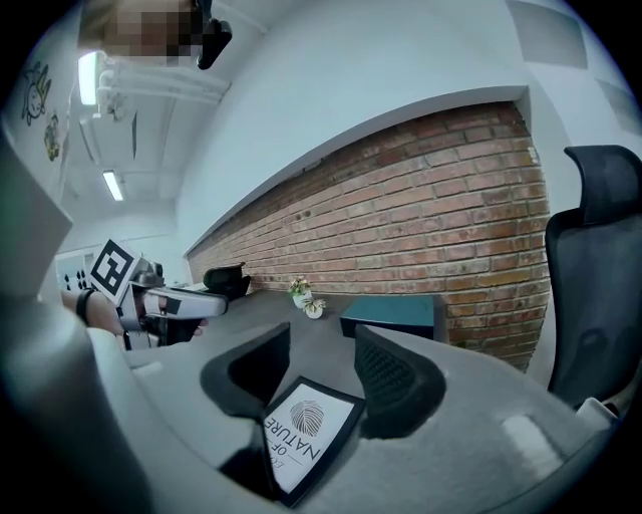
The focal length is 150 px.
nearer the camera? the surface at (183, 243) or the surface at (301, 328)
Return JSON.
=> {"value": "surface at (301, 328)"}
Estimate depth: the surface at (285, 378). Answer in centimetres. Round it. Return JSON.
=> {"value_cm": 28}
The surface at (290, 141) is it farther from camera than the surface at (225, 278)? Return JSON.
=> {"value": false}
